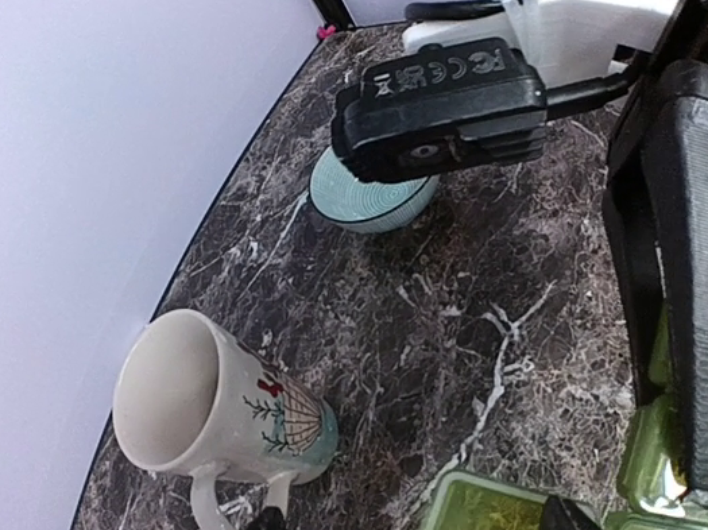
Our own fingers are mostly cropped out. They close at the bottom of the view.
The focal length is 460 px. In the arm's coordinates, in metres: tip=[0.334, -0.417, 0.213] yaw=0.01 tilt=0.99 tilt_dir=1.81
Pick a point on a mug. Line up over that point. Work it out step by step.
Mug: pixel (274, 425)
Going straight down, the gripper lands at: (523, 524)
Error right in the picture ≈ -0.122 m
Error up in the picture ≈ 0.056 m
Picture right, in the arm's axes = (cos(yaw), sin(yaw)) = (cos(0.01), sin(0.01)) = (1.000, 0.010)
Picture up, in the arm's axes = (-sin(yaw), cos(yaw)) = (-0.010, 1.000)
Move = error right × picture right + error up × picture up = -0.122 × (1.000, 0.010) + 0.056 × (-0.010, 1.000) = (-0.123, 0.055) m
Target = tip + move = (0.334, -0.417) + (-0.123, 0.055) = (0.211, -0.362) m
Length of the move = √((-0.123)² + 0.055²) = 0.135 m
Lined up to begin with (within 0.02 m)? 0.135 ≥ 0.02, so no
